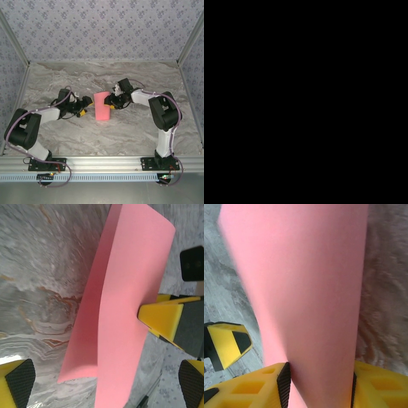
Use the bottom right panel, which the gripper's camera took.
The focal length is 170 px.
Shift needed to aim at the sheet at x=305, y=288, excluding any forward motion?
0.7 cm left, 3.5 cm up
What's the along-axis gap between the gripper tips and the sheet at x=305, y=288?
Around 3.5 cm
